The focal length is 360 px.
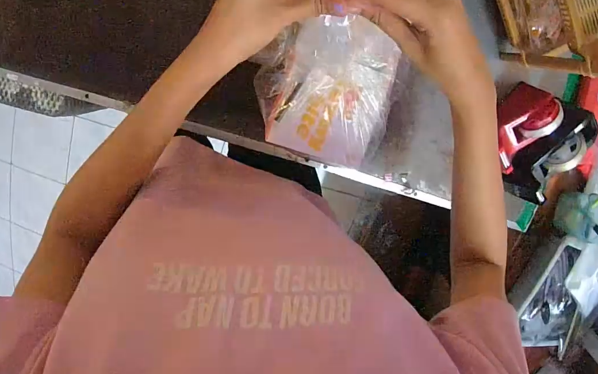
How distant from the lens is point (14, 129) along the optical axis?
3.453ft

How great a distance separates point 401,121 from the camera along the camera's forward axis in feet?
1.598

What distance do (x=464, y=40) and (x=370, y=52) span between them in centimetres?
13.8

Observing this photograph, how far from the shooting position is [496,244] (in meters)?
0.321

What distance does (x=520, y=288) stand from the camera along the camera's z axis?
622mm

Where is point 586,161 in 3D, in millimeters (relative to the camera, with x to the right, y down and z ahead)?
(590, -35, 545)

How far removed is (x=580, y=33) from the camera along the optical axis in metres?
0.292

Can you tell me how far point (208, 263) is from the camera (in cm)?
20.8

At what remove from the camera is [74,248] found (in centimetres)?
21.7

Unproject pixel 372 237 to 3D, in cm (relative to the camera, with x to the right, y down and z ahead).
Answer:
(29.8, 20.5, 140.5)

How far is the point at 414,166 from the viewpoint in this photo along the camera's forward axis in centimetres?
52.0

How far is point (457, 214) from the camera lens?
0.324 m

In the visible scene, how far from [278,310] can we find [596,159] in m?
0.720

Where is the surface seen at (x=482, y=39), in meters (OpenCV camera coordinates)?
(0.288, -0.218, 0.460)
